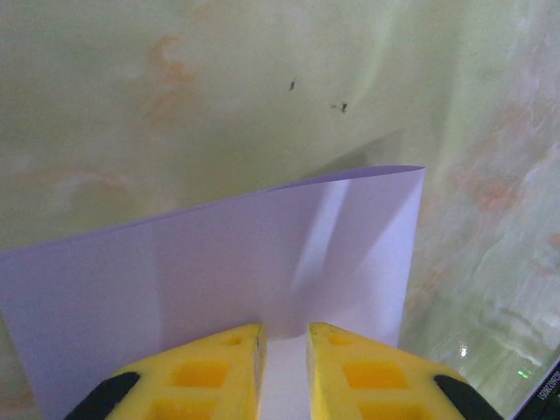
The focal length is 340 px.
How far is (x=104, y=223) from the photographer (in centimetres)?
6.2

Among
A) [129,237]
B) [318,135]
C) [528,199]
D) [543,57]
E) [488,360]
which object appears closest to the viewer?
[129,237]

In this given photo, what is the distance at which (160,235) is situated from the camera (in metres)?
0.067

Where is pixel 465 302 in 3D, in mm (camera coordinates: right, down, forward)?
(91, 46, 168)

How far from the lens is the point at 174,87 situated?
6.1cm

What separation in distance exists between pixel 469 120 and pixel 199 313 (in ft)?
0.361

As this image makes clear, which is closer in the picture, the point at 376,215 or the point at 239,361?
the point at 239,361

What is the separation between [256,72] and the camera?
69 mm

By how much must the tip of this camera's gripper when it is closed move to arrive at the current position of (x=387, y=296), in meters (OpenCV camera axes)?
(0.035, 0.000, 0.021)

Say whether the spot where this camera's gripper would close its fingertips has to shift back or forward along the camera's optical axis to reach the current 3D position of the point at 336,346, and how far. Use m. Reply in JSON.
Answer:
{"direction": "back", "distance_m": 0.021}

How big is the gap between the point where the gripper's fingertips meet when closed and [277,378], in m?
0.020

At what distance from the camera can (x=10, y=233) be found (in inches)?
2.12

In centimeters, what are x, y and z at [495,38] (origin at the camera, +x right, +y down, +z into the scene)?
(7.3, -5.8, 11.5)

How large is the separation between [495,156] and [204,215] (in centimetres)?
12.7

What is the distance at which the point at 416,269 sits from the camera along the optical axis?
13.0 cm

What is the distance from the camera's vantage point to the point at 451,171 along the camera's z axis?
12.4 cm

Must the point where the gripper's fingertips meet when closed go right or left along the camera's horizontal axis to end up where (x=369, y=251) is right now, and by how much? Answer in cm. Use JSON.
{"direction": "right", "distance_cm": 2.6}

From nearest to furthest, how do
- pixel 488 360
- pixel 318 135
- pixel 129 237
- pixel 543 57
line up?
pixel 129 237 < pixel 318 135 < pixel 543 57 < pixel 488 360

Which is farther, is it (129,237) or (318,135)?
(318,135)

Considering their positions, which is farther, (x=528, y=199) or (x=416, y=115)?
(x=528, y=199)

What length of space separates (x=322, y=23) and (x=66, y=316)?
78 millimetres

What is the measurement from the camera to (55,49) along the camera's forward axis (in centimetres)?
5.0

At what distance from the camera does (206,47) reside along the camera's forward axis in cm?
6.2

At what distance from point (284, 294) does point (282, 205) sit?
25mm

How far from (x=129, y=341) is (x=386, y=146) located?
3.22 inches

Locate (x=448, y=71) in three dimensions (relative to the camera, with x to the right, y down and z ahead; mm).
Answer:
(52, -43, 105)

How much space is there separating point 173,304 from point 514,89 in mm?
145
